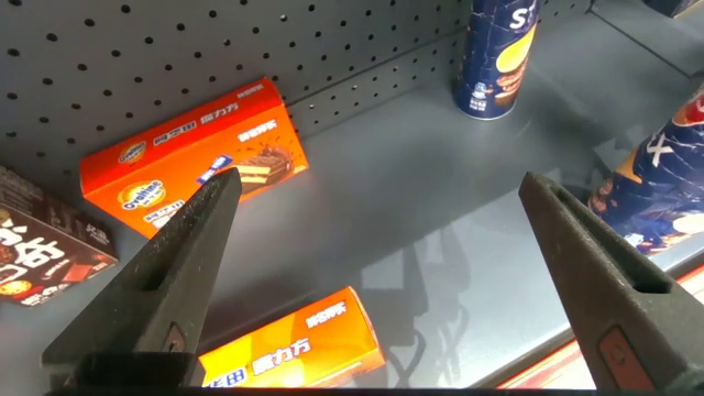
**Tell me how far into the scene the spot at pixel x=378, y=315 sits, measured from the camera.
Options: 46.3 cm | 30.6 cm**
30.6 cm

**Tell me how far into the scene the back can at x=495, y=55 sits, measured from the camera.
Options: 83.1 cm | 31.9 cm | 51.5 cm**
31.9 cm

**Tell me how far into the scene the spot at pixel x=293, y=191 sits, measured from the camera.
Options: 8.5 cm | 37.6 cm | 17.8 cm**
37.6 cm

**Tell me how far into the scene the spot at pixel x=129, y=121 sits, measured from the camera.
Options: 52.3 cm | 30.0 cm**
30.0 cm

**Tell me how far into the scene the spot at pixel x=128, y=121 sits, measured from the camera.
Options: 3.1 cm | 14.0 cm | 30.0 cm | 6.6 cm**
30.0 cm

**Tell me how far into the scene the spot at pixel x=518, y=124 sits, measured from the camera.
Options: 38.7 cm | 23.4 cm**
38.7 cm

